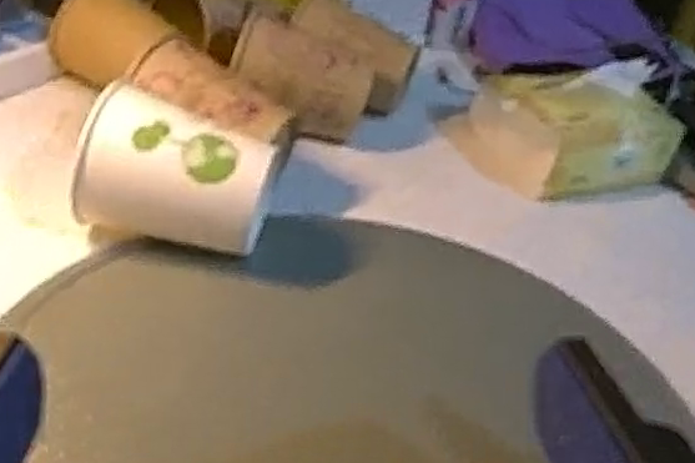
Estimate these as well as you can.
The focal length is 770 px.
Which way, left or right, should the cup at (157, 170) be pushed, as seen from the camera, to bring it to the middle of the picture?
Right

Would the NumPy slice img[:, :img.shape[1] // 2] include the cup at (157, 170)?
Yes

